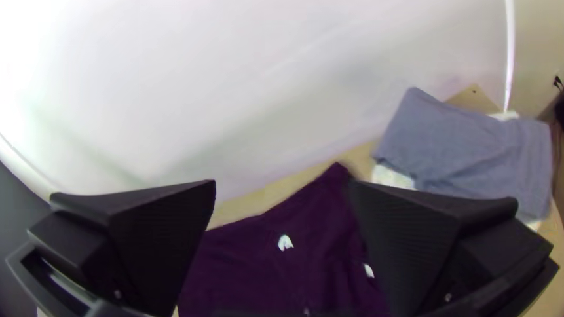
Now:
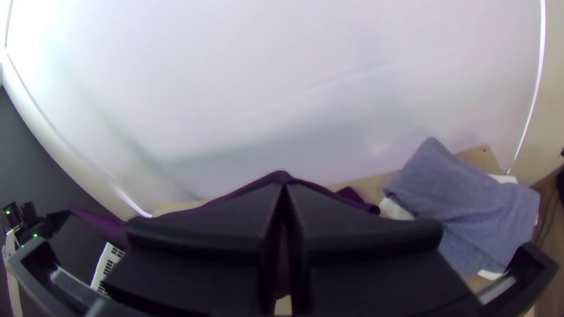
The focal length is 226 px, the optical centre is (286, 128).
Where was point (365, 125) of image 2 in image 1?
[339, 92]
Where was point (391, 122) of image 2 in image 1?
[367, 83]
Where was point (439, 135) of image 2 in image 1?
[420, 84]
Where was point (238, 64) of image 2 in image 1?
[189, 58]
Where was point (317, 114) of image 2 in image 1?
[284, 92]
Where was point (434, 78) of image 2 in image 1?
[402, 25]
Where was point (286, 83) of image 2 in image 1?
[242, 65]
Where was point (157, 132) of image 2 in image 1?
[133, 150]
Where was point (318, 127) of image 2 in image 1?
[288, 105]
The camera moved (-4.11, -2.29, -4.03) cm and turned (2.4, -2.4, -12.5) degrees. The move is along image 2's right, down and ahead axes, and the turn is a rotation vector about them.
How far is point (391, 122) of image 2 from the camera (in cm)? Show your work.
Match in image 1: (367, 83)
Lens distortion: too large to triangulate
Estimated depth ≈ 50.7 cm
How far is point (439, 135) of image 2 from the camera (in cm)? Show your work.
Match in image 1: (420, 84)
Lens distortion: too large to triangulate
Estimated depth ≈ 50.9 cm
